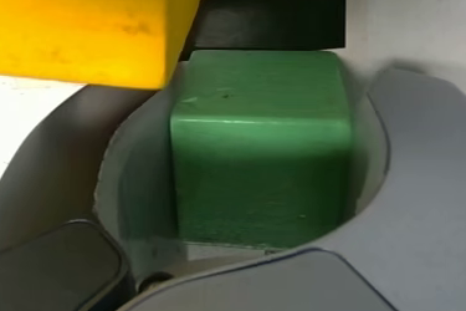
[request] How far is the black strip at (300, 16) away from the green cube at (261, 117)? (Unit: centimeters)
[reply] 4.3
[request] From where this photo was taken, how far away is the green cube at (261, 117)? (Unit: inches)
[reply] 4.1
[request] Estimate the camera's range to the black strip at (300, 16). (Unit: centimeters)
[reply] 13.3
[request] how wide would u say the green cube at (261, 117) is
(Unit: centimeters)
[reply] 3.9
